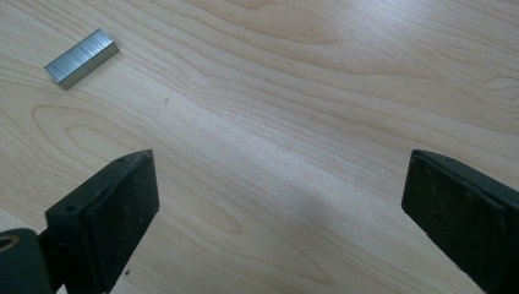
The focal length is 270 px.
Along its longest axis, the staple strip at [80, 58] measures 3.7 centimetres.
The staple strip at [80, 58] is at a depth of 14.1 centimetres.
